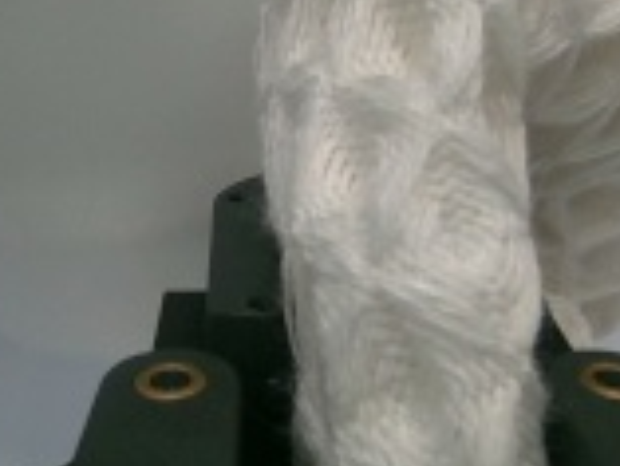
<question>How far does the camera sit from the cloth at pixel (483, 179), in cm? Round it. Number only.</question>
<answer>7</answer>
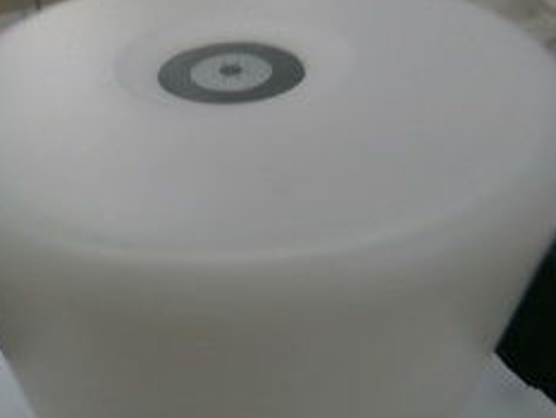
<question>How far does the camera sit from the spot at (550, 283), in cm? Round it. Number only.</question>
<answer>8</answer>
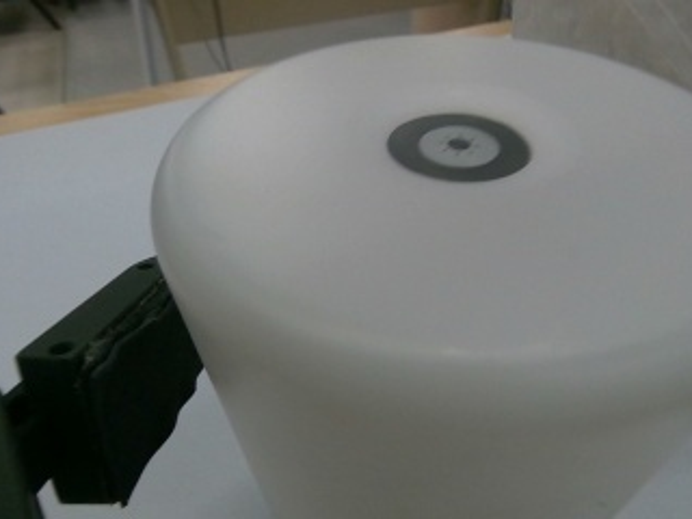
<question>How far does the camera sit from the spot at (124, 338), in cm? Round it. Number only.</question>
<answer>7</answer>
